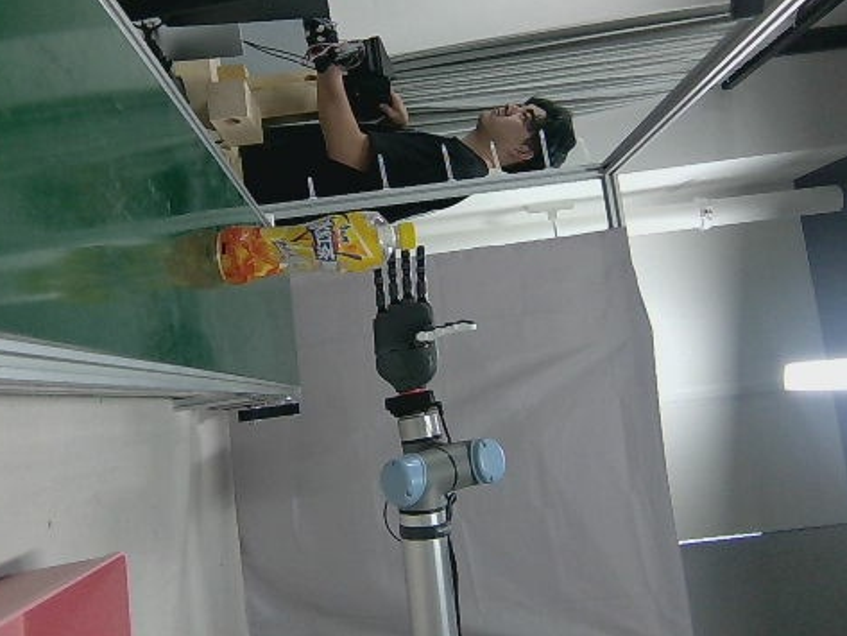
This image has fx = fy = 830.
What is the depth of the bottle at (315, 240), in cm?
100.3
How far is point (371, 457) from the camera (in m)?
1.80
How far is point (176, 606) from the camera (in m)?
1.28
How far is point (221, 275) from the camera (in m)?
0.91
